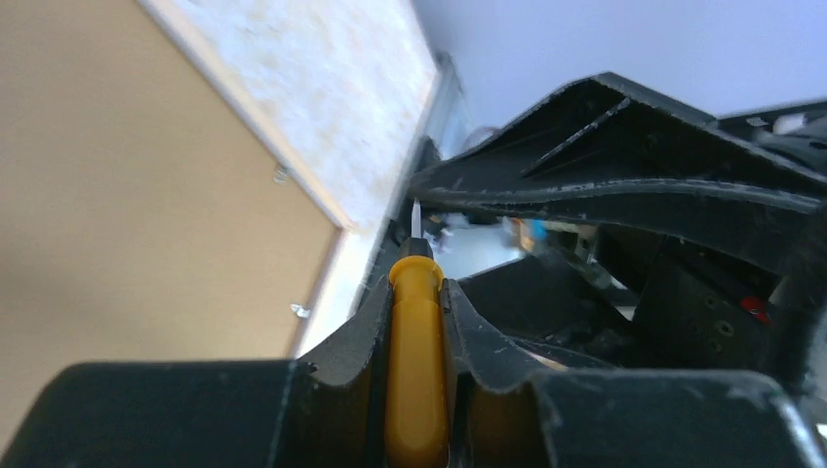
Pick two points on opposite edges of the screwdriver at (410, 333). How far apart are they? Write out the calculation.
Physical span ≈ 1.3 cm
Opposite edges: (391, 333), (442, 333)
Apparent span = 442 - 391 = 51 px
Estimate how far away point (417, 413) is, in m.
0.087
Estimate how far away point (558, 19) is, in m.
0.678
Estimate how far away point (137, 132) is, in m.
0.256
